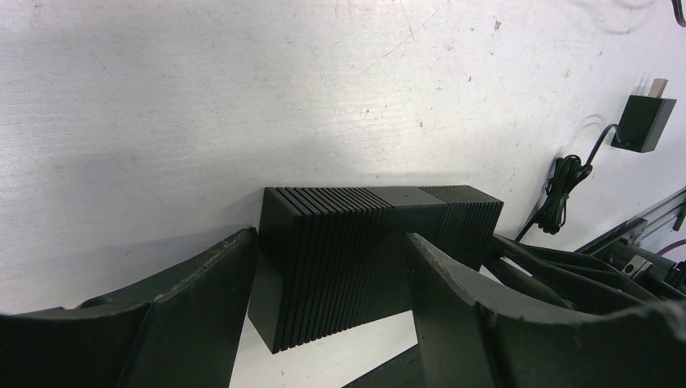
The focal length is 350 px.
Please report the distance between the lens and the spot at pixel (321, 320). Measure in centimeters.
Approximately 15.8 centimeters.
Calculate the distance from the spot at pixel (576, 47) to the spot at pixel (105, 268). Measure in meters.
Approximately 0.300 meters.
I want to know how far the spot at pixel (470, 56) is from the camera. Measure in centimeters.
Approximately 18.4 centimeters.
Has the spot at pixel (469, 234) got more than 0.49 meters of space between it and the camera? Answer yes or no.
No.
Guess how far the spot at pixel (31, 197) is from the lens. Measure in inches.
Approximately 4.1 inches.
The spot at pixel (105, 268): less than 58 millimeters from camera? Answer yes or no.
No.
